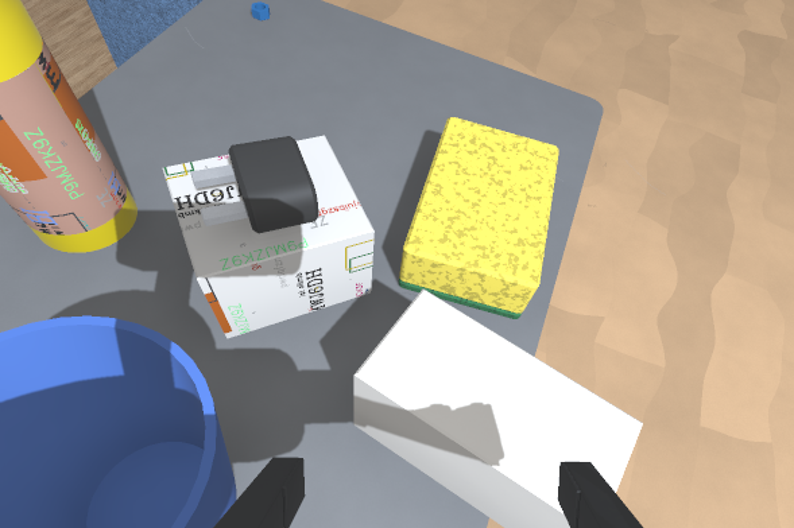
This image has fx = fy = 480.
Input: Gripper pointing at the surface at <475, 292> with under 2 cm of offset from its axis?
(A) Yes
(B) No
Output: B
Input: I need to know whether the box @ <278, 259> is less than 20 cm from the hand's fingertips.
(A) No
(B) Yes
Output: B
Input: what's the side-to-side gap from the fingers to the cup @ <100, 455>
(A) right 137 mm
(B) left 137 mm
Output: B
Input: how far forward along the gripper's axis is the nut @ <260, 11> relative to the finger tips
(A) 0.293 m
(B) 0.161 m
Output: A
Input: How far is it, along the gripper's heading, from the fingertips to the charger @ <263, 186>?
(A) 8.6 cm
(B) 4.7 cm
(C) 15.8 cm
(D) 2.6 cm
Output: A
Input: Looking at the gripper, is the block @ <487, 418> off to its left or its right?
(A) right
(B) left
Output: A
